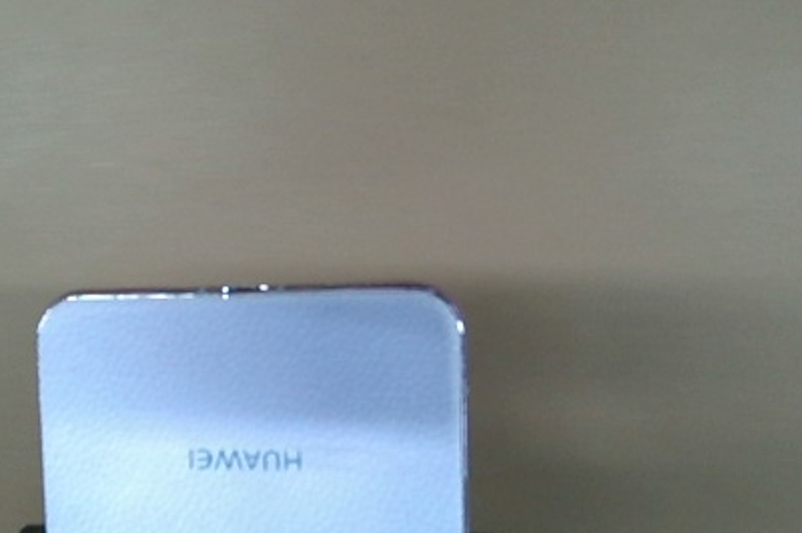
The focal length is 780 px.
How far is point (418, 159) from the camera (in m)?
0.222
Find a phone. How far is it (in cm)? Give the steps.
Location: (255, 445)
Opposite edges: (47, 520), (466, 520)
Size in pixels = 466 - 47 = 419 px
Physical size ≈ 7.2 cm
Depth = focal length * physical size / size in pixels = 780 * 7.2 / 419 = 13.4 cm
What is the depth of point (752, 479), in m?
0.237
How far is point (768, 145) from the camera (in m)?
0.227
